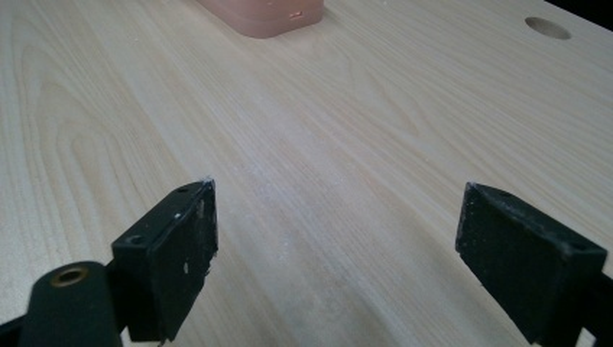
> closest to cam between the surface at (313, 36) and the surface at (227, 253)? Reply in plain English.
The surface at (227, 253) sits closer.
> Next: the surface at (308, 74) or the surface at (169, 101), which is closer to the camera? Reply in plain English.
The surface at (169, 101) is nearer.
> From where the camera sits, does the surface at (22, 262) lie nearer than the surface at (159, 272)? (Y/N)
N
